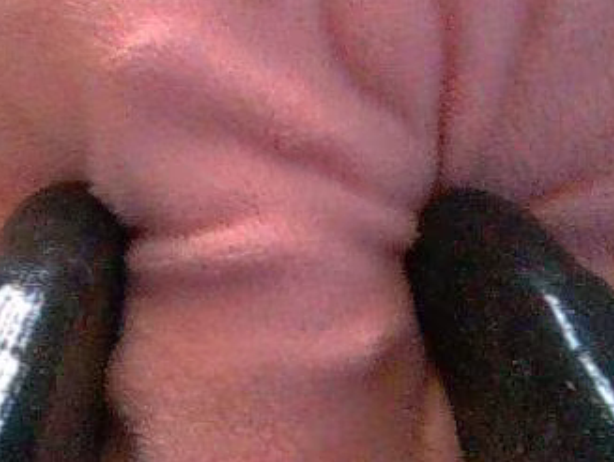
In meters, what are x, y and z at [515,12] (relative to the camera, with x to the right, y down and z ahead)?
(0.024, -0.025, 0.089)

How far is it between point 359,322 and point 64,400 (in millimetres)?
32

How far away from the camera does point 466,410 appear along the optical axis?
8.4cm

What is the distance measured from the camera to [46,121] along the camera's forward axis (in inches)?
3.26

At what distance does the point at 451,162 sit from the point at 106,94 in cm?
4.3

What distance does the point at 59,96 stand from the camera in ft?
0.263

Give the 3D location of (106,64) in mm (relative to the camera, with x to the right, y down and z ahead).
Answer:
(-21, -17, 76)

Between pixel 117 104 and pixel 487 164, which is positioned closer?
pixel 117 104

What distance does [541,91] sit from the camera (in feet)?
0.306

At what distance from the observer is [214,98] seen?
3.05 inches

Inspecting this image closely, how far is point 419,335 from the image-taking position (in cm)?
9.1

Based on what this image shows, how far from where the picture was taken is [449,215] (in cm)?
9.2

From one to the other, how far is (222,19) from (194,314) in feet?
0.101

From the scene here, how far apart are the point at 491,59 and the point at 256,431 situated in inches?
1.95

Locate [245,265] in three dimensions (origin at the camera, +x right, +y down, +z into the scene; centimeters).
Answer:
(-0.6, 0.4, 7.7)

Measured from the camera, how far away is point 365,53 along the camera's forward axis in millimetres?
85

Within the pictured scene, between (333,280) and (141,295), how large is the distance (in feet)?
0.067

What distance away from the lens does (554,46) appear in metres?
0.091
